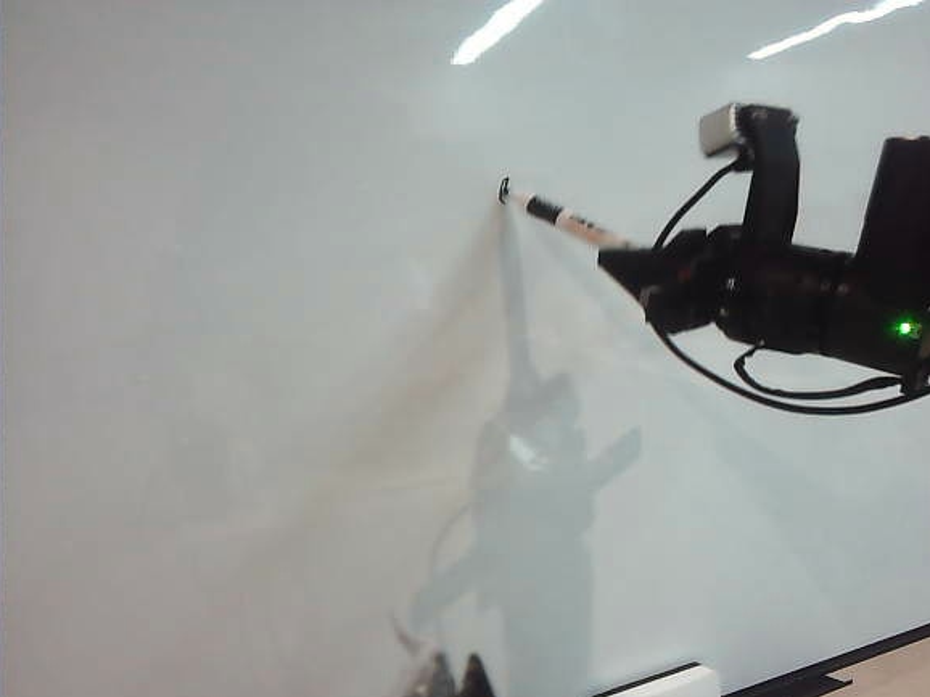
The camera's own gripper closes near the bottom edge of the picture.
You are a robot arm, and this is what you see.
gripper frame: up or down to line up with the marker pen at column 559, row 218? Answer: Down
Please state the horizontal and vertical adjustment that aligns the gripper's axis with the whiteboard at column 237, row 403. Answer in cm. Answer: 18.5 cm to the left / 16.5 cm down
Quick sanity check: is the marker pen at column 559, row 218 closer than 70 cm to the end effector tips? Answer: Yes
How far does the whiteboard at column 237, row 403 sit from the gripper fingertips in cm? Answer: 43.3 cm
